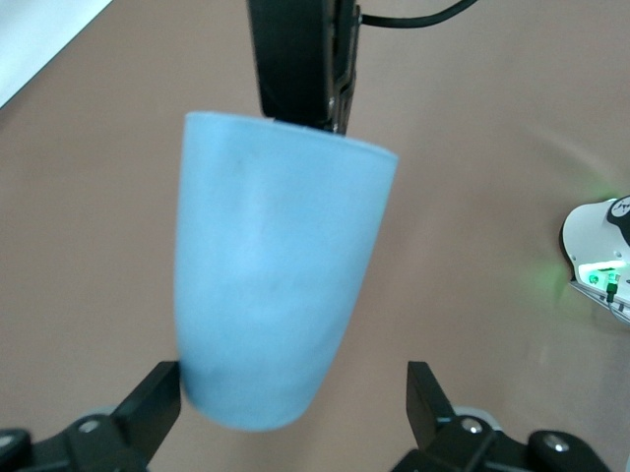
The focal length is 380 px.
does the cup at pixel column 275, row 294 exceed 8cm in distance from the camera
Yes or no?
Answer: Yes
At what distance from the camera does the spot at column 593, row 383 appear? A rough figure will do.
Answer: Approx. 64cm
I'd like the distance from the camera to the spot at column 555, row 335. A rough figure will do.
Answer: Approx. 65cm
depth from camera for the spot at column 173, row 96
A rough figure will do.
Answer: Approx. 66cm
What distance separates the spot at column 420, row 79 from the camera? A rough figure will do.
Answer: Approx. 73cm
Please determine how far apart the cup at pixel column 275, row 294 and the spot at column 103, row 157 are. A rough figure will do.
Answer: Approx. 62cm
